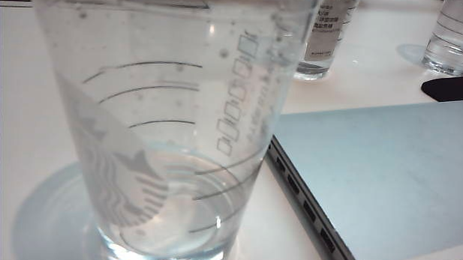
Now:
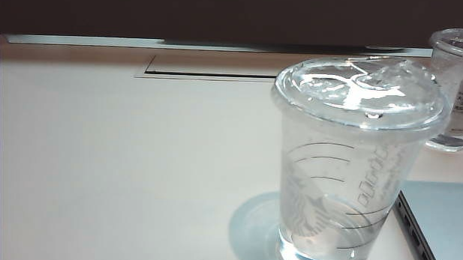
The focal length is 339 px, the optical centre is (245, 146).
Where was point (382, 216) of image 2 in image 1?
[254, 167]
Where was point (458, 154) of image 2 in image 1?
[318, 83]
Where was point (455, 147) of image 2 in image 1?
[314, 74]
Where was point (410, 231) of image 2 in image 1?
[285, 177]
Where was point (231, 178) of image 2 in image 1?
[23, 145]
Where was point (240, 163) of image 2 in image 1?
[41, 120]
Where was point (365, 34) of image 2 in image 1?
out of view
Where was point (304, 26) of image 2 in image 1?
out of view
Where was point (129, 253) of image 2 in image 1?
out of view
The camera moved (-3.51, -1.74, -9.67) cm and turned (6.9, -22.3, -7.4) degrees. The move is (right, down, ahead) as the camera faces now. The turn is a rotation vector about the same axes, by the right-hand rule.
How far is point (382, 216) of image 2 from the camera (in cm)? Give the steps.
In image 1: (254, 167)
Lens distortion: small
Without the rotation = (254, 167) rotated by (-6.9, 22.3, 7.4) degrees = (390, 223)
Disparity in x = 390 − 382 = 8 px, too small to triangulate
Depth ≈ 21.5 cm
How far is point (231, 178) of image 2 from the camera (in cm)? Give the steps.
In image 1: (23, 145)
Lens distortion: small
Without the rotation = (23, 145) rotated by (-6.9, 22.3, 7.4) degrees = (178, 167)
Disparity in x = 178 − 231 = -53 px
Pixels from centre = 178 − 245 = -67 px
Depth = (focal length × move right − pixels from centre × move ahead) / disparity = (339 × (-3.51) − (-67) × (-9.67)) / (-53) = (-1189.89 − 647.89) / (-53) = -1837.78 / (-53) = 34.7 cm
